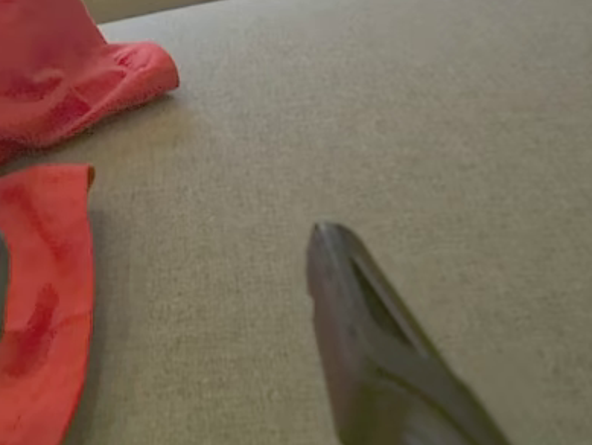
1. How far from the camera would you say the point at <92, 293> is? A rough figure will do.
It's 23 cm away.
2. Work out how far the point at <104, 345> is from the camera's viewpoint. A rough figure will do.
23 cm, roughly.
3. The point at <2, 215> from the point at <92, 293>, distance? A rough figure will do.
Best guess: 6 cm.
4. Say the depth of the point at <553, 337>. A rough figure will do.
About 22 cm.
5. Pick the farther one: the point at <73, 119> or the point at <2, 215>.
That's the point at <73, 119>.
